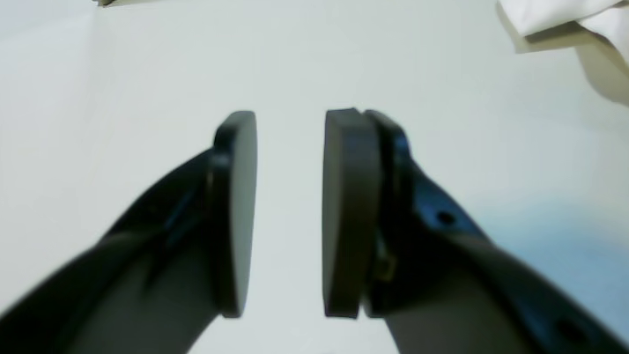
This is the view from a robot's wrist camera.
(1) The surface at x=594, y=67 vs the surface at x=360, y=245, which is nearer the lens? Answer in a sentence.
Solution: Of the surface at x=360, y=245 and the surface at x=594, y=67, the one nearer the lens is the surface at x=360, y=245.
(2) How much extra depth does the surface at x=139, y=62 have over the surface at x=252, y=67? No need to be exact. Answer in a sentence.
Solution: Measured from the camera, the surface at x=139, y=62 sits behind the surface at x=252, y=67 by 2 in.
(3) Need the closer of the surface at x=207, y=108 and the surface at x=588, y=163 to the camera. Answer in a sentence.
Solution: Depth-wise, of the surface at x=207, y=108 and the surface at x=588, y=163, the nearer is the surface at x=588, y=163.
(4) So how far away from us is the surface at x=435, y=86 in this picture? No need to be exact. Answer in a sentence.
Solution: Along the camera's viewing axis, the surface at x=435, y=86 is 10 in out.
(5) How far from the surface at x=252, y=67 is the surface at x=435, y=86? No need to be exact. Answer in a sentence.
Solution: Measured in 3D, the distance from the surface at x=435, y=86 to the surface at x=252, y=67 is 5 in.
